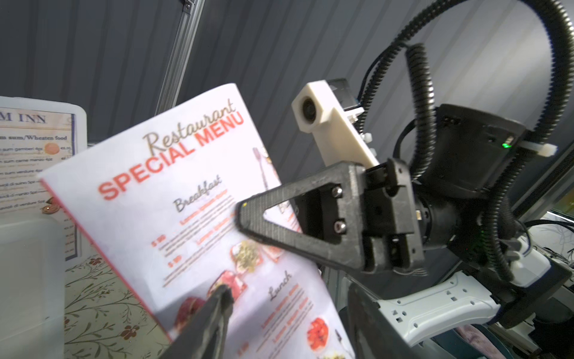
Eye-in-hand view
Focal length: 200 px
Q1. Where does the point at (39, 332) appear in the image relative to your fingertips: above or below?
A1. Below.

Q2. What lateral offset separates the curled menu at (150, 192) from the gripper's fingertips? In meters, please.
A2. 0.062 m to the left.

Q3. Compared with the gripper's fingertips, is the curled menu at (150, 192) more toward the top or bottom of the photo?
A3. Top.

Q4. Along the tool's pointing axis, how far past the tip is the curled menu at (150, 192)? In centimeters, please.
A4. 1.7 cm.

